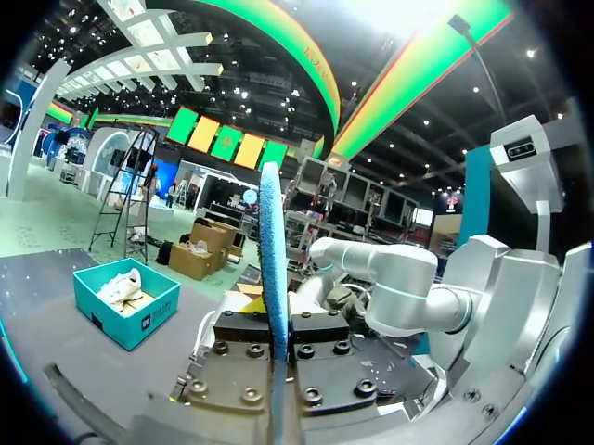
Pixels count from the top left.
The spot at <316, 69> — depth in cm? Number only. Answer: 337
am i right that the spot at <238, 273> is further from camera than the spot at <341, 219>
(Y/N) Answer: Y
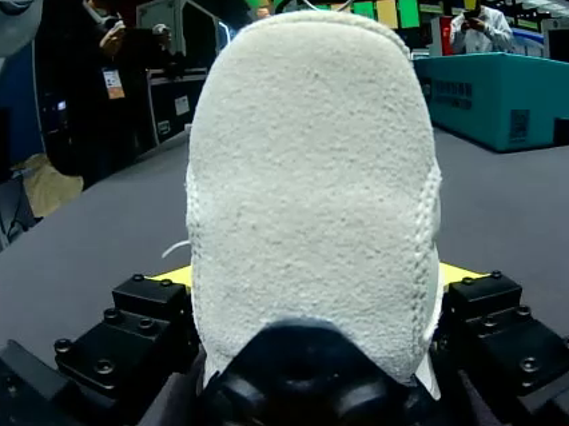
The spot at <450, 218> — depth in cm? Number only. Answer: 20
am i right that the spot at <164, 246> is further from camera than the spot at <500, 16>
(Y/N) Answer: N
